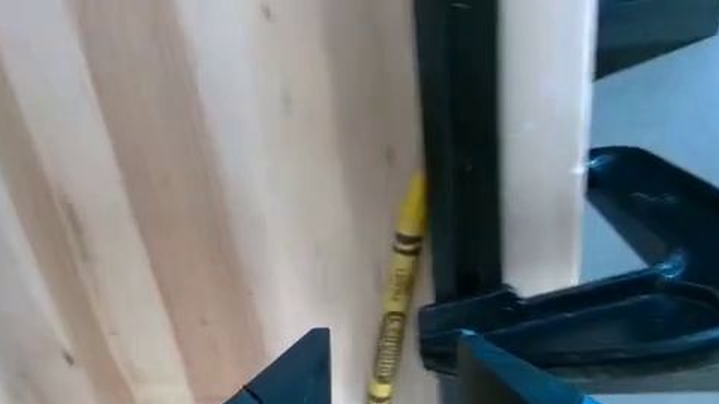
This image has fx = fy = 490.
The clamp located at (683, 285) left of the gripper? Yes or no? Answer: No.
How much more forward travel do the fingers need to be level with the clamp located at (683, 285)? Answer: Approx. 0.6 inches.
